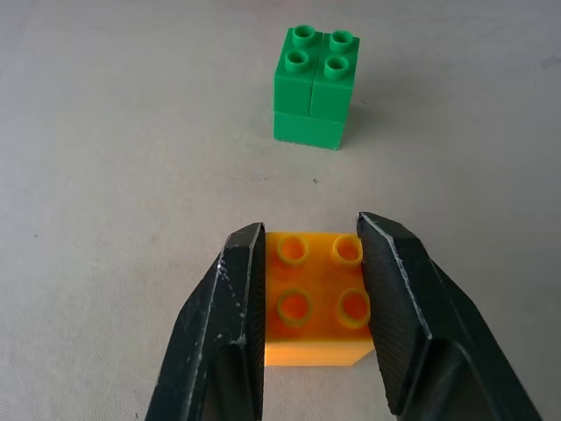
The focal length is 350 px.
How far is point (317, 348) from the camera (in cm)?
9.1
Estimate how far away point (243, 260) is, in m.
0.081
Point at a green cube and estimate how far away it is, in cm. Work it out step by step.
Position in the image: (299, 59)
Edges: (288, 112), (304, 25)
Span in the image = √((304 − 288)² + (112 − 25)²) = 88 px
Real span ≈ 3.6 cm
Depth = focal length × real span ÷ span in the image = 350 × 3.6 ÷ 88 = 14.3 cm
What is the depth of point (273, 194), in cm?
14.3
